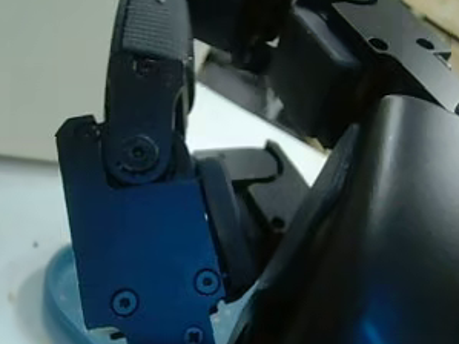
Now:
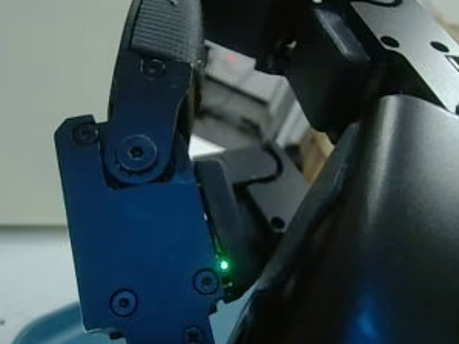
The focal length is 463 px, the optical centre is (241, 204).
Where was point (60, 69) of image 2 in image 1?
[96, 18]
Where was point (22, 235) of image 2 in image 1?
[48, 169]
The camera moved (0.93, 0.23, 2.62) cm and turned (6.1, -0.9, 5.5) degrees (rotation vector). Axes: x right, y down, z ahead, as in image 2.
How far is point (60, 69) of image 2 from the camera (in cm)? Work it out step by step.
In image 1: (96, 18)
Lens distortion: small
With the camera's turn undone = (96, 18) rotated by (-6.1, 0.9, -5.5) degrees = (95, 87)
Shift in x = 95 − 60 = 35 px
Pixels from centre = 95 − 241 = -146 px
Depth = (focal length × move right − pixels from centre × move ahead) ÷ shift = (463 × 0.93 − (-146) × 2.62) ÷ 35 = (430.59 − (-382.52)) ÷ 35 = 813.11 ÷ 35 = 23.2 cm
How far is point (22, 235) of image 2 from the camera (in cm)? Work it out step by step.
In image 1: (48, 169)
Lens distortion: small
With the camera's turn undone = (48, 169) rotated by (-6.1, 0.9, -5.5) degrees = (56, 237)
Shift in x = 56 − 22 = 34 px
Pixels from centre = 56 − 241 = -185 px
Depth = (focal length × move right − pixels from centre × move ahead) ÷ shift = (463 × 0.93 − (-185) × 2.62) ÷ 34 = (430.59 − (-484.7)) ÷ 34 = 915.29 ÷ 34 = 26.9 cm
